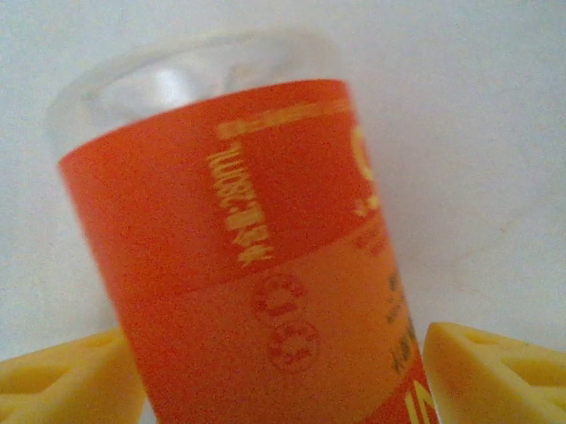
**Is the surface at x=485, y=344 more distant from the camera than 30 mm?**
Yes.

**Who is nearer to the camera, the surface at x=215, y=294 or the surface at x=14, y=109?**
Of the surface at x=215, y=294 and the surface at x=14, y=109, the lower depth value goes to the surface at x=215, y=294.

**How far does the orange-labelled plastic bottle at x=256, y=265 lie from the point of view of this shot? In millimetres, please.**
Measured from the camera, the orange-labelled plastic bottle at x=256, y=265 is 62 mm away.

**What's the 3D distance the surface at x=68, y=30 to the surface at x=485, y=344? In millimetres, please.**
The Euclidean distance from the surface at x=68, y=30 to the surface at x=485, y=344 measures 132 mm.

**How far is the surface at x=68, y=30 from where the picture was taken? In millimetres, please.**
The depth of the surface at x=68, y=30 is 95 mm.

**Say the depth of the surface at x=271, y=34. In millimetres, please.**
Looking through the camera, the surface at x=271, y=34 is about 102 mm away.

**For the log: distance between the surface at x=215, y=294 and the orange-labelled plastic bottle at x=256, y=265? In millimetres, please.**
As the crow flies, the surface at x=215, y=294 to the orange-labelled plastic bottle at x=256, y=265 is 9 mm.

**What is the distance between the camera and the surface at x=156, y=257? In millimetres, please.**
The surface at x=156, y=257 has a depth from the camera of 62 mm.

